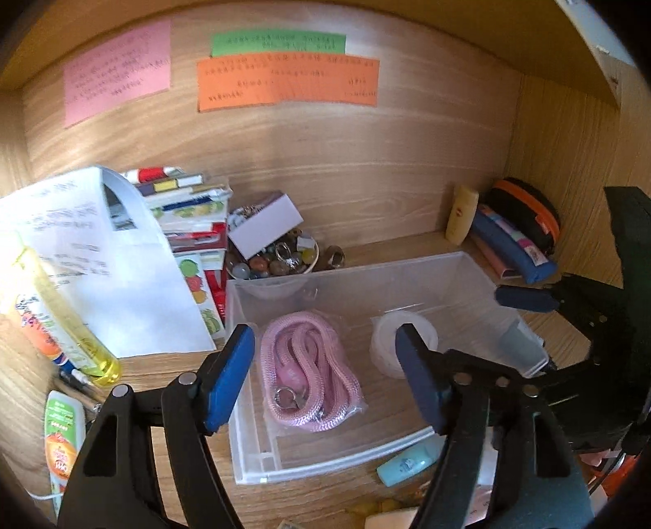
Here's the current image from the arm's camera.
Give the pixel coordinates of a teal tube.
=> <408, 462>
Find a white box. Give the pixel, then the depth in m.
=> <268, 228>, 0.24 metres
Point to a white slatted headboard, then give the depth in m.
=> white slatted headboard not found
